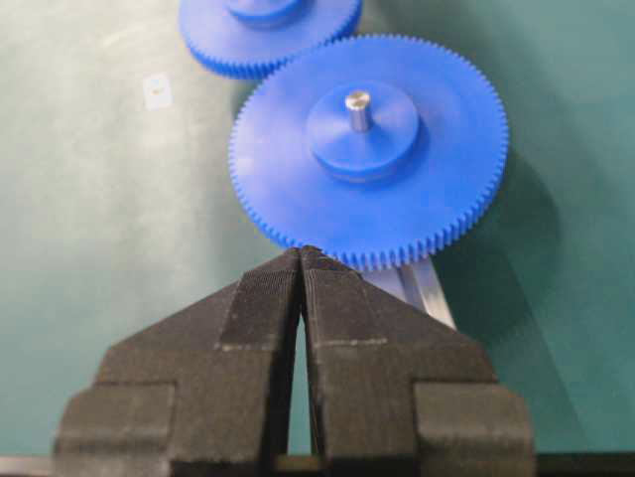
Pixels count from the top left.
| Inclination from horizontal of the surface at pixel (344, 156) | 3 degrees |
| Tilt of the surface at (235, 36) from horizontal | 9 degrees |
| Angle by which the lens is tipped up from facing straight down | 32 degrees |
